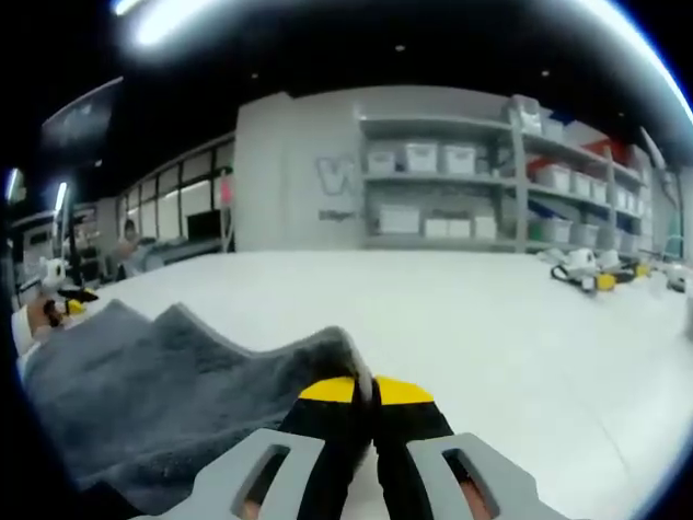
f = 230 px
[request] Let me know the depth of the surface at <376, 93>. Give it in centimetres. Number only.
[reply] 228.0
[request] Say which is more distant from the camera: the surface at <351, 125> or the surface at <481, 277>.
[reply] surface at <351, 125>
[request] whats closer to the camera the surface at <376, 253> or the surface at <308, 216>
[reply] surface at <376, 253>
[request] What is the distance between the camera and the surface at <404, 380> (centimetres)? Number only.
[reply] 17.4
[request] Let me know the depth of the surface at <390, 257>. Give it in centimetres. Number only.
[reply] 76.6
